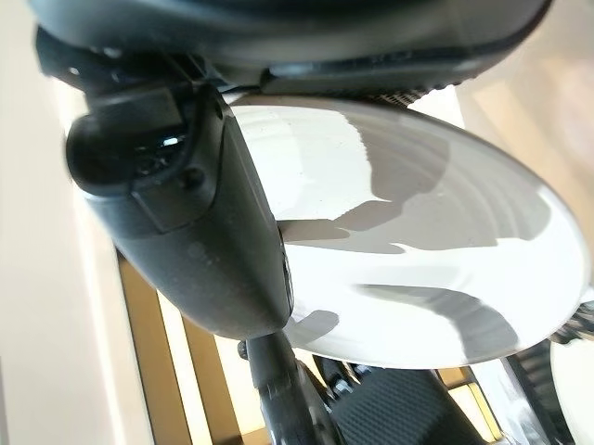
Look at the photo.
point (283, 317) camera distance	8 cm
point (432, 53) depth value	5 cm
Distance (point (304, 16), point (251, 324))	7 cm
